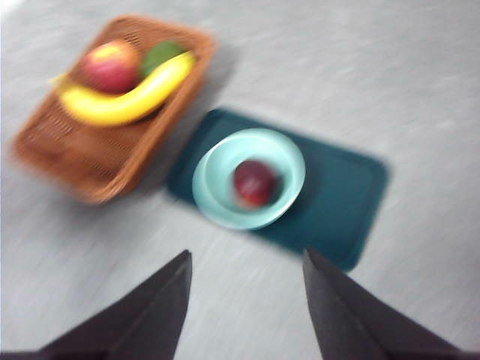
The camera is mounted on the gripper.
Would the dark tray located at (328,219) have to shift to the right or to the left to be centred horizontally in the shot?
left

Considering only the image's vertical axis, to reach the plum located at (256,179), which way does the banana need to move?
down

quick one: does the banana move right or left to get to the plum?
right

Which 3D move takes the plum located at (256,179) to the teal bowl located at (265,145), stated as camera left/right, up/down and forward/back distances? (in cm)
1 to the right, 4 up, 3 forward

